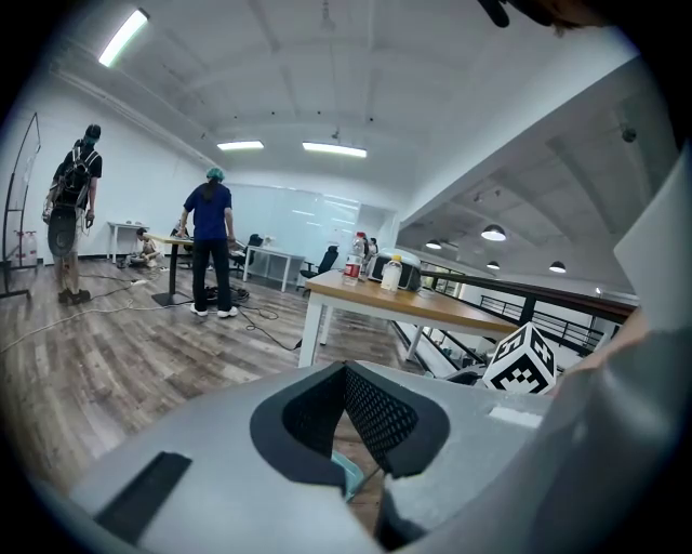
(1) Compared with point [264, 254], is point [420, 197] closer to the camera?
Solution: yes
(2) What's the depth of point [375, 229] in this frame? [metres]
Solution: The camera is separated from point [375, 229] by 4.11 metres.
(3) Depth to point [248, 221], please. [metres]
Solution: The range from the camera to point [248, 221] is 3.86 metres.
